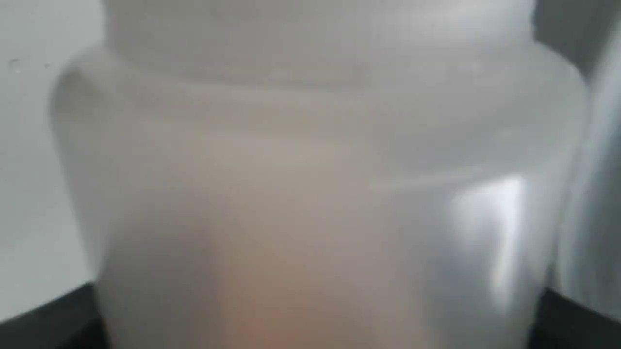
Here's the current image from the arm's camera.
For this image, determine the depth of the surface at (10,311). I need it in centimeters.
about 20.1 centimeters
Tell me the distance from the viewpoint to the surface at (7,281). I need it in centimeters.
about 20.0 centimeters
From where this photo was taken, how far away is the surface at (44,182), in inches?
about 8.5 inches
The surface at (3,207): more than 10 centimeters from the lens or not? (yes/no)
yes
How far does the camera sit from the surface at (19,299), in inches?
about 8.0 inches
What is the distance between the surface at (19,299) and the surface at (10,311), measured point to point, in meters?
about 0.006 meters
